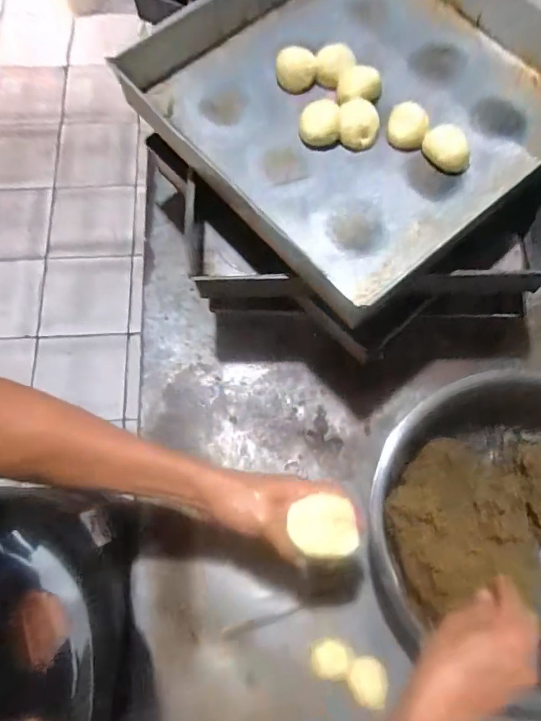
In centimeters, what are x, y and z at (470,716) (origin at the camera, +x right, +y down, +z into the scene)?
(15.3, 27.3, 30.3)

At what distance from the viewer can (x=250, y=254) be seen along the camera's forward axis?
0.68 m

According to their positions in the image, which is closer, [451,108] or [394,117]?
[394,117]

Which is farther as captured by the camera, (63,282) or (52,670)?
(63,282)

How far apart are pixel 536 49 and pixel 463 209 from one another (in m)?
0.35

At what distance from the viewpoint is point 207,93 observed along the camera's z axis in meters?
0.66

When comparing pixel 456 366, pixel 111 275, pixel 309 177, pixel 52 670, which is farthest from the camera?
pixel 111 275

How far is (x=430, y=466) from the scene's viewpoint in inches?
22.32

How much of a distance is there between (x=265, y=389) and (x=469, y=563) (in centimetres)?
36.2

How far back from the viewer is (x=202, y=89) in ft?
2.16

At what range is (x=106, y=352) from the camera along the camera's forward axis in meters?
1.55

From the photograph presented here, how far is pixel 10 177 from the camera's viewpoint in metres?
1.81

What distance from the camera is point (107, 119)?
6.179 ft

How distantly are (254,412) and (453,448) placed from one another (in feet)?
0.94

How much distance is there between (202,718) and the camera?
20.99 inches

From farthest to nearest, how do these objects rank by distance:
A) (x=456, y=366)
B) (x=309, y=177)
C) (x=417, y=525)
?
(x=456, y=366), (x=309, y=177), (x=417, y=525)

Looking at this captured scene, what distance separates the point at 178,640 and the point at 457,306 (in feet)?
1.90

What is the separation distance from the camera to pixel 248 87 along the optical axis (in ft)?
2.13

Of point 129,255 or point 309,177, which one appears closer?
point 309,177

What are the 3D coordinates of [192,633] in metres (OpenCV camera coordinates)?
(-0.105, 0.368, 0.564)

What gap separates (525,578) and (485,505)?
9.8 cm

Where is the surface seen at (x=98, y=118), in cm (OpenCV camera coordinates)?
(-67.1, -93.5, 189.4)

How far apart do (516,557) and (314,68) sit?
0.67 m
